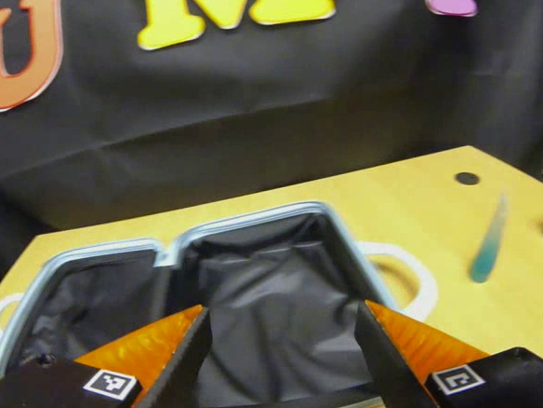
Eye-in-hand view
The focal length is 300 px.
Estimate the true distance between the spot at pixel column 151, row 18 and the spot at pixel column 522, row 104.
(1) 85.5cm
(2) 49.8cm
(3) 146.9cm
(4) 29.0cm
1
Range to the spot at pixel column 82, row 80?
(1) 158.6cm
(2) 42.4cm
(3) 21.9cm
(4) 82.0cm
2
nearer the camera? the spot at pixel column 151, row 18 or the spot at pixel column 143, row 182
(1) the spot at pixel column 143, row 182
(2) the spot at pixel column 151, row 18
2
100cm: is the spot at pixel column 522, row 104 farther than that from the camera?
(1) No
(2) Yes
1
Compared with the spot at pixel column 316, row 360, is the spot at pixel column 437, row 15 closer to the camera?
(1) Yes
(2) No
2
